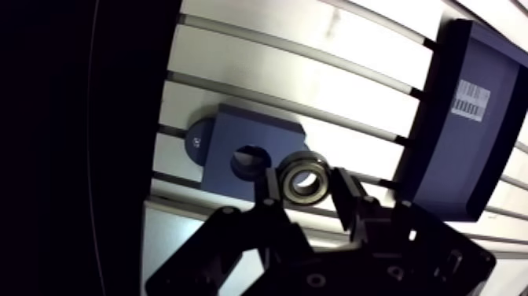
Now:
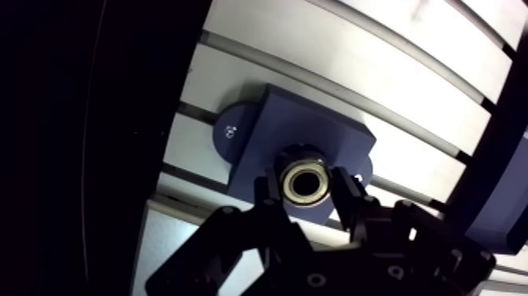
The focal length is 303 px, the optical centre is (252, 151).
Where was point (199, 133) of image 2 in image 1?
[175, 146]
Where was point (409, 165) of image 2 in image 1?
[349, 152]
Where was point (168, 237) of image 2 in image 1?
[165, 229]
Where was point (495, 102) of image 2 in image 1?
[422, 89]
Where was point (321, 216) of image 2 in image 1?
hidden
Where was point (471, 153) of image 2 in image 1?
[406, 136]
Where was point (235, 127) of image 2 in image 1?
[200, 139]
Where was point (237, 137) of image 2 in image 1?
[202, 145]
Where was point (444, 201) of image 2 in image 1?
[390, 179]
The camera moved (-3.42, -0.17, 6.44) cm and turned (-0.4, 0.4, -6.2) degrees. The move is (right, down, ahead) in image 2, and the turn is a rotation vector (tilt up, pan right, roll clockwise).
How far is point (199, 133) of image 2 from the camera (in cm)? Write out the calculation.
In image 1: (175, 146)
Lens distortion: small
Without the rotation = (175, 146) rotated by (0.4, -0.4, 6.2) degrees = (174, 135)
Parallax in x = 174 - 199 = -25 px
Pixels from centre = 174 - 252 = -78 px
Depth = (focal length · move right - pixels from centre · move ahead) / parallax = (303 · (-3.42) - (-78) · 6.44) / (-25) = (-1036.26 - (-502.32)) / (-25) = -533.94 / (-25) = 21.4 cm
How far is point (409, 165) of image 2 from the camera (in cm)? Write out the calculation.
In image 1: (349, 152)
Lens distortion: too large to triangulate
Depth ≈ 21.6 cm
